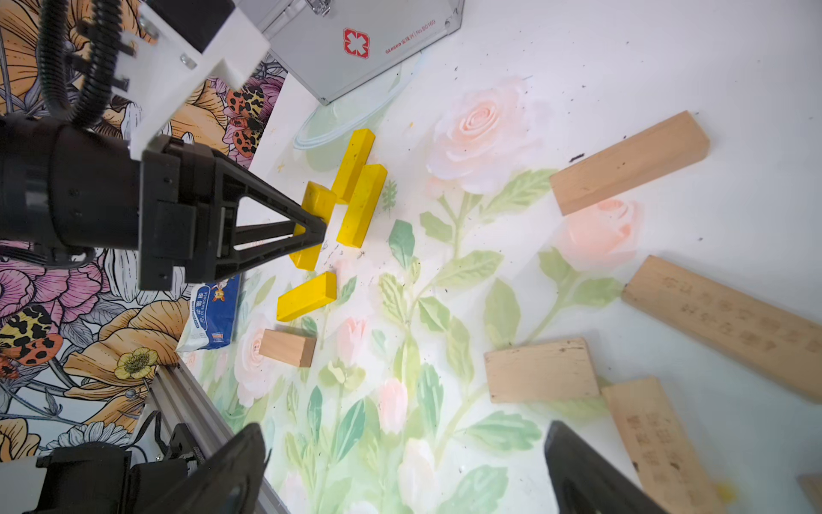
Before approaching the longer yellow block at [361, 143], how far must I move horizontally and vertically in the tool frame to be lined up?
left: 2.2 inches / up: 2.3 inches
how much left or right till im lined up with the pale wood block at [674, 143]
right: 6.1 inches
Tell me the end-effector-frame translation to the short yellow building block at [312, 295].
left: 4.1 inches / down: 3.2 inches / forward: 8.4 inches
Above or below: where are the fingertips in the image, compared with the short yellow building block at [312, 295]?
below
